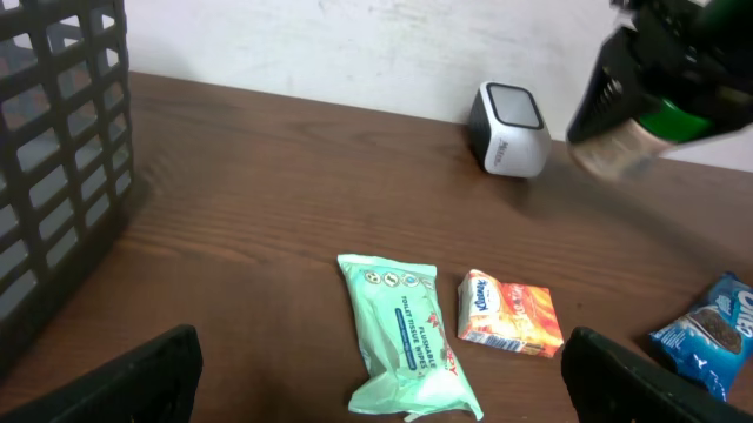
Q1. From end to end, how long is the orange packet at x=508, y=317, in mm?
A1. 75 mm

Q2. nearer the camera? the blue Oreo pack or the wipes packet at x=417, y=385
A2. The wipes packet

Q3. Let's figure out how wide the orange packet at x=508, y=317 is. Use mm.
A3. 51 mm

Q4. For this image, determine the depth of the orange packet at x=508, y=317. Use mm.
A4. 287 mm

